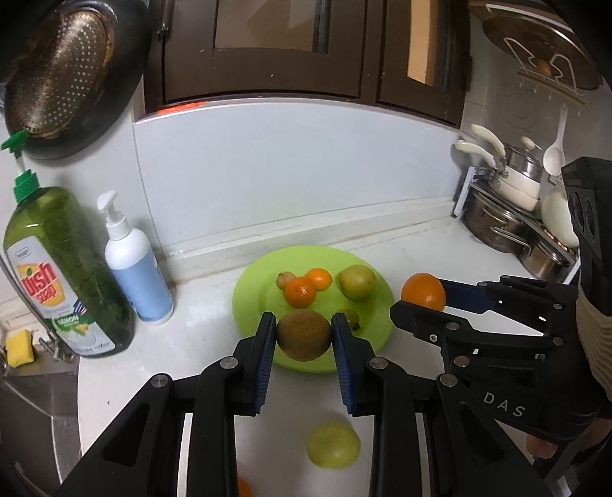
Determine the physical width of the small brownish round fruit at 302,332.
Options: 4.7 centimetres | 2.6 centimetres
2.6 centimetres
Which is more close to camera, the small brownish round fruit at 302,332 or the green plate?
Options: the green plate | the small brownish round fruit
the small brownish round fruit
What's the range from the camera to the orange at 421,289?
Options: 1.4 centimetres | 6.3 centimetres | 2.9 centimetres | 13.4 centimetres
13.4 centimetres
